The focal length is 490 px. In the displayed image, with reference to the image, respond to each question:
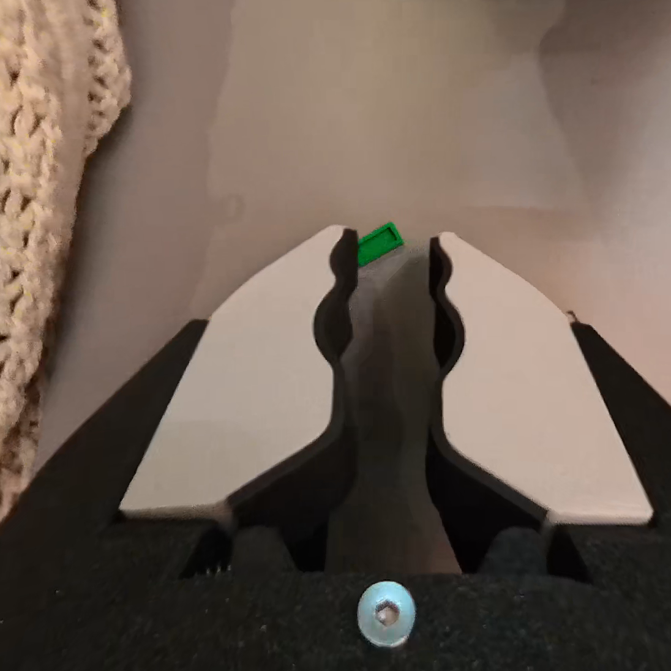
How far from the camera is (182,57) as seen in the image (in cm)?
17.5

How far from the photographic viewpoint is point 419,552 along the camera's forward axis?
0.151 metres

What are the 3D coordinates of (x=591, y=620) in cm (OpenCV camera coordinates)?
(2.6, 2.8, 5.0)

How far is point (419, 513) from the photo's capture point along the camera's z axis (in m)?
0.152

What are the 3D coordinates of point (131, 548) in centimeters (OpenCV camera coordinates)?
(-2.3, 2.4, 6.5)

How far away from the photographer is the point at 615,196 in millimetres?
137

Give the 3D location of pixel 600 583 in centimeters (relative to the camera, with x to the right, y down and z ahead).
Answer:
(3.0, 2.7, 5.6)

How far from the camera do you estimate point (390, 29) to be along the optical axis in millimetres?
156

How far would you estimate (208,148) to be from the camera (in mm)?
172

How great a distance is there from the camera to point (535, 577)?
0.057 meters

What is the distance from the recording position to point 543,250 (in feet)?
0.469

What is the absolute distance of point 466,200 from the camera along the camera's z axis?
0.489ft
